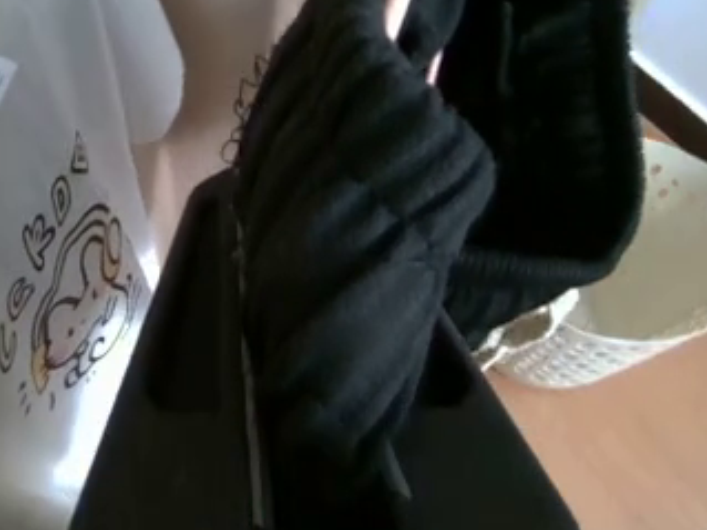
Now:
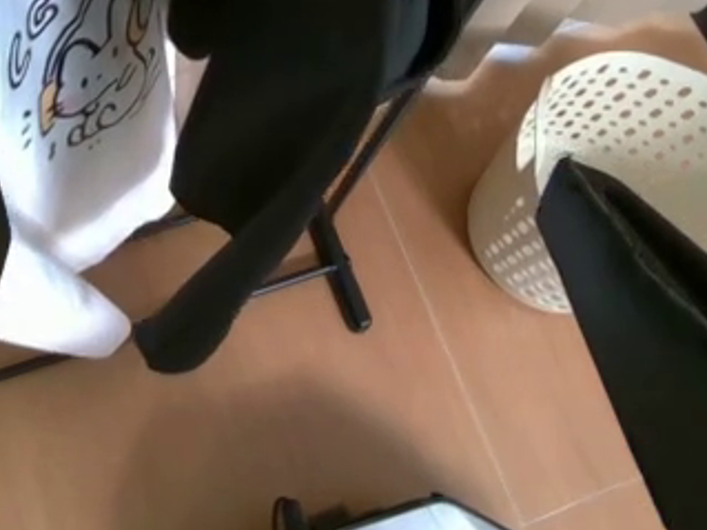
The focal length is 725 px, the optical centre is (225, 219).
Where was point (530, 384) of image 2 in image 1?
[569, 467]
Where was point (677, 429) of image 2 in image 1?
on the gripper
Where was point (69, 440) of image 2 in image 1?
out of view
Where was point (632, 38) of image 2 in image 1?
hidden
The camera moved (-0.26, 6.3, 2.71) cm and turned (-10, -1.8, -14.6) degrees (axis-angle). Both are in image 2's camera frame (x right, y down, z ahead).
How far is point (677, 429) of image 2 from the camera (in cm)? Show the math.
Same point in image 1: it moves with the camera, so can't triangulate
Estimated depth ≈ 10.1 cm
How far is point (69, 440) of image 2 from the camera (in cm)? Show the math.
Same point in image 1: out of view, so can't triangulate
Estimated depth ≈ 117.9 cm
